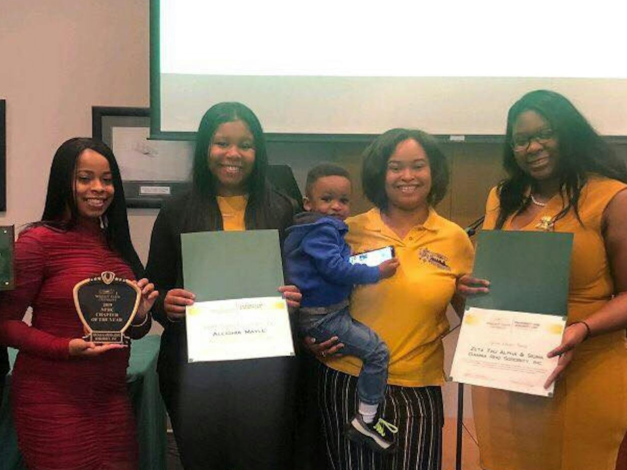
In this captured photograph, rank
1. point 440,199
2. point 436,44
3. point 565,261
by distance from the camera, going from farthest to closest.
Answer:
point 436,44
point 440,199
point 565,261

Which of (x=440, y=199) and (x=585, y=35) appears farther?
(x=585, y=35)

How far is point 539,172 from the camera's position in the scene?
1.76 metres

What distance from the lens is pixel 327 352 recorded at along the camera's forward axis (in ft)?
6.09

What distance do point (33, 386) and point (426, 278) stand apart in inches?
41.2

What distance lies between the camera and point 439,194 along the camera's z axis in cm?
193

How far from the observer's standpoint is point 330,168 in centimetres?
248

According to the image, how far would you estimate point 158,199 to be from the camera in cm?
360

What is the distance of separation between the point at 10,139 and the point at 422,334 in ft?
8.55

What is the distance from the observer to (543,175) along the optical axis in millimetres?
1764

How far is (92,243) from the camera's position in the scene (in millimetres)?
1831

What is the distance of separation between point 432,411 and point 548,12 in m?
2.10

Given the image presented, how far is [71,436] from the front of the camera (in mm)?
1753

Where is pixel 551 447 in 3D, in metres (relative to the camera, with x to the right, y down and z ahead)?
(0.59, 0.53, 1.74)

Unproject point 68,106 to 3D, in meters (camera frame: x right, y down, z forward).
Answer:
(-1.24, -0.65, 3.58)

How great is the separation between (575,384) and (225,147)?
1.05 meters

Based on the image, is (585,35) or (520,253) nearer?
(520,253)

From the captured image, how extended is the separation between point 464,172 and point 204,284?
79.6 inches

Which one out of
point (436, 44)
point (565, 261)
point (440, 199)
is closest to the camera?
point (565, 261)

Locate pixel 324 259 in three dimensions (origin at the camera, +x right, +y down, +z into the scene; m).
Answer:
(0.03, 0.06, 1.79)

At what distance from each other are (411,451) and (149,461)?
0.90 metres

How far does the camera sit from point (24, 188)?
3607mm
